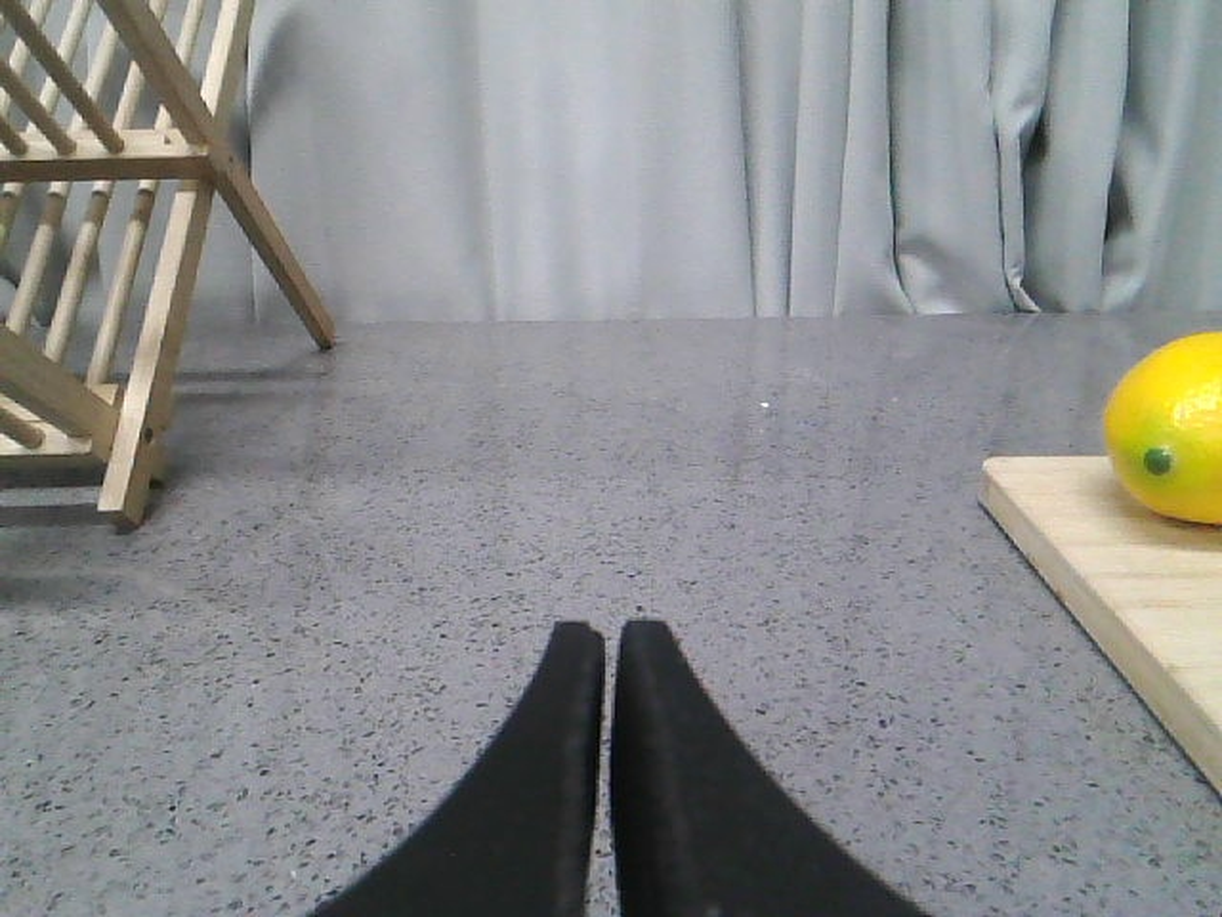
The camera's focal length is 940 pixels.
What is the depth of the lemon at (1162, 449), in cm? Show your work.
Actual size ≈ 5.8 cm
Edges: (1162, 346), (1162, 514)
Apparent size = 514 - 346 = 168 px
Depth = focal length × actual size / apparent size = 940 × 5.8 / 168 = 32.5 cm
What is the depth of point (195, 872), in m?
0.221
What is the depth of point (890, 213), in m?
0.687
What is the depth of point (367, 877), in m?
0.065
